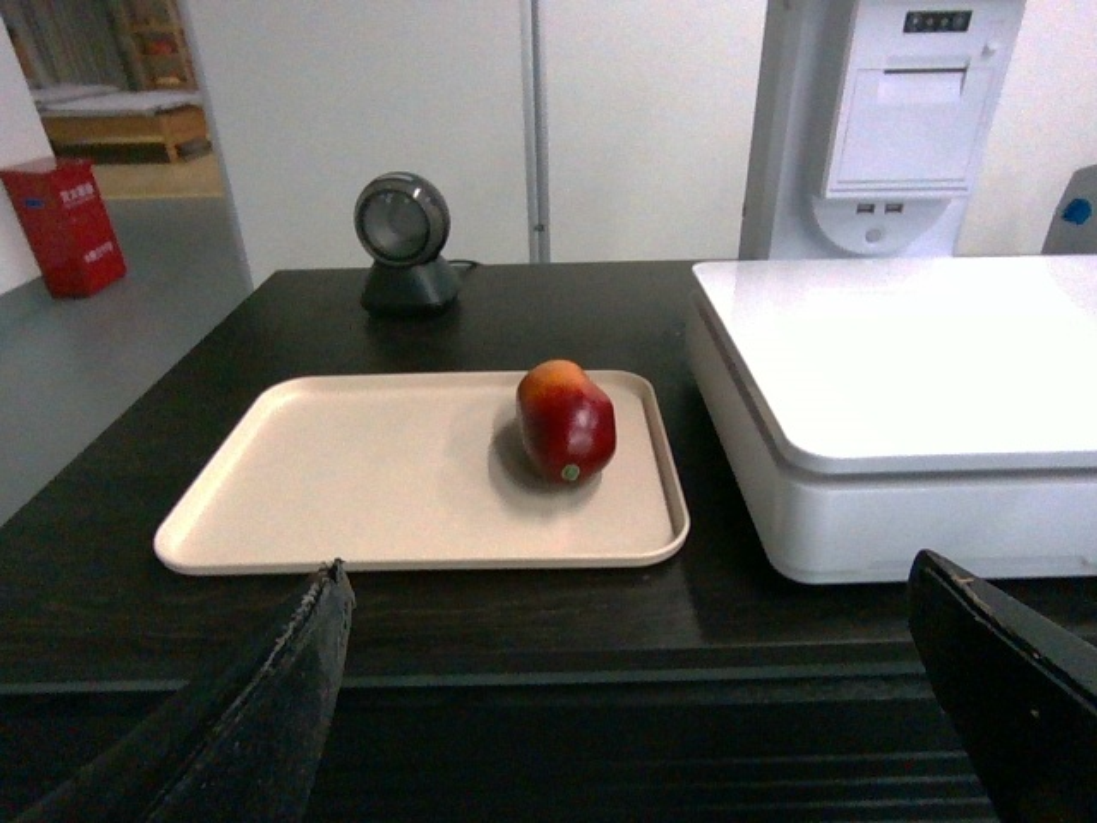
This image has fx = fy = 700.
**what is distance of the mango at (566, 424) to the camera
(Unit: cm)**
41.5 cm

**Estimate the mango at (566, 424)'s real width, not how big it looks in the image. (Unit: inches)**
2.3 in

